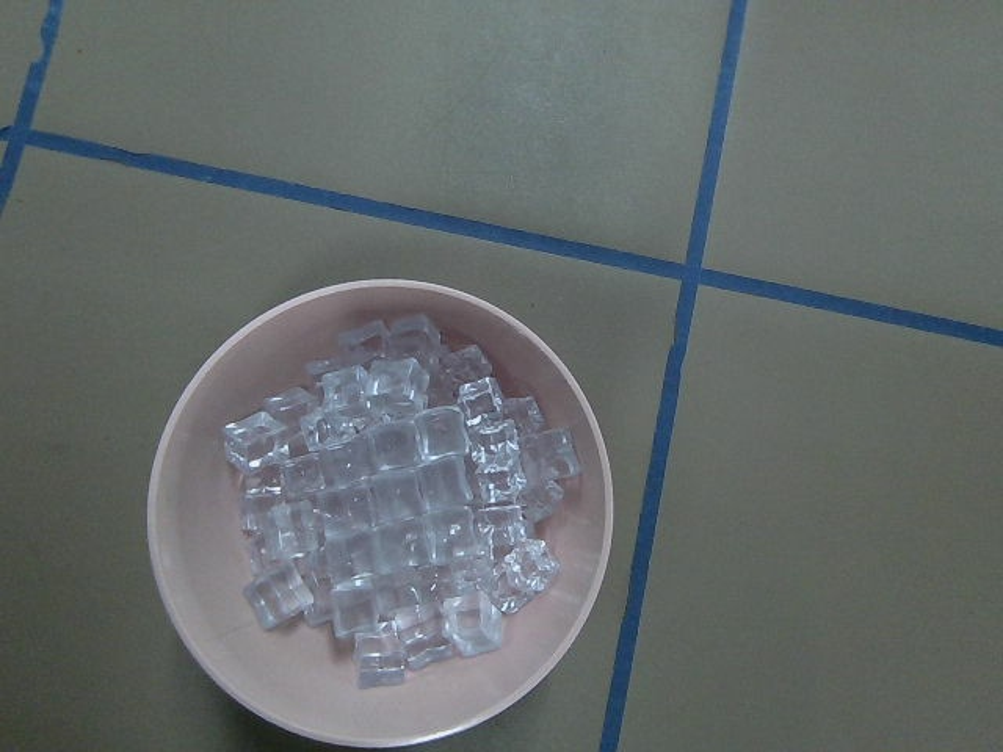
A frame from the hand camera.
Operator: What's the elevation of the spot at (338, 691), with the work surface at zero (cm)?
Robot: 6.0 centimeters
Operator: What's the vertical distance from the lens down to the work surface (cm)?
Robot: 41.9 centimeters
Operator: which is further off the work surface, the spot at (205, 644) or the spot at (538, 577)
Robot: the spot at (205, 644)
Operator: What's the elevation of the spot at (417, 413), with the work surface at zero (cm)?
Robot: 6.2 centimeters
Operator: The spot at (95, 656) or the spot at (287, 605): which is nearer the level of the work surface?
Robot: the spot at (95, 656)
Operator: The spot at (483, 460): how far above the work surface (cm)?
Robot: 5.5 centimeters
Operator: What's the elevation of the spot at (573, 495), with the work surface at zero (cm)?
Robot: 6.0 centimeters
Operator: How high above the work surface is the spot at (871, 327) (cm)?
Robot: 0.0 centimeters
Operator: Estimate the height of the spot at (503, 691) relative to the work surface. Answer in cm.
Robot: 8.8 centimeters
